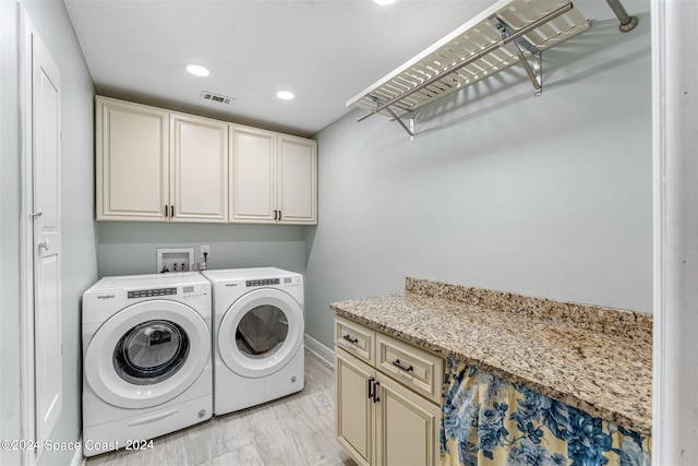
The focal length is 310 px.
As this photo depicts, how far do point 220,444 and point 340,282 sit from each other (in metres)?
1.45

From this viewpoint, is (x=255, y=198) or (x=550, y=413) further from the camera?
(x=255, y=198)

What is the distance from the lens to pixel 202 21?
152cm

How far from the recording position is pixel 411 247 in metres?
2.06

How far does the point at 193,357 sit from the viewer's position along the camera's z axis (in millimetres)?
2037

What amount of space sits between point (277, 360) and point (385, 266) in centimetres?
110

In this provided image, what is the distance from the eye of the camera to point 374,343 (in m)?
1.42

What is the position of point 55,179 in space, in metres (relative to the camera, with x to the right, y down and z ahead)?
(-1.16, -0.21, 1.20)

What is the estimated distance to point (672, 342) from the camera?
1.12 ft

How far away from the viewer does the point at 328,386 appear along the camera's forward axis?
2.57 metres

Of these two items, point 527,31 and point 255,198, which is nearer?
point 527,31

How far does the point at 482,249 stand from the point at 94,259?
2613 mm

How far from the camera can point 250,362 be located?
226 centimetres

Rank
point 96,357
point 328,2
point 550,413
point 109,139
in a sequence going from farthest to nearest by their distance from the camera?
point 109,139 → point 96,357 → point 328,2 → point 550,413

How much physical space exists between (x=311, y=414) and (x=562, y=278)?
6.06 feet

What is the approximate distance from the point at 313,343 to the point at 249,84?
2.45 metres

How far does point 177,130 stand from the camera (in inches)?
95.5

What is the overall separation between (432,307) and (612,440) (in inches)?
37.0

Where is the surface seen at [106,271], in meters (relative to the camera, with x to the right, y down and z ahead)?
(-1.93, 0.30, 2.43)

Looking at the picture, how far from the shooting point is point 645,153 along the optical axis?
1.09m

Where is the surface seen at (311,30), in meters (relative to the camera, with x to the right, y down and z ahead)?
(-0.20, -1.05, 1.59)

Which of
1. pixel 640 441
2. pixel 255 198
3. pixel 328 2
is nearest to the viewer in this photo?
pixel 640 441

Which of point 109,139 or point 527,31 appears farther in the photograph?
point 109,139
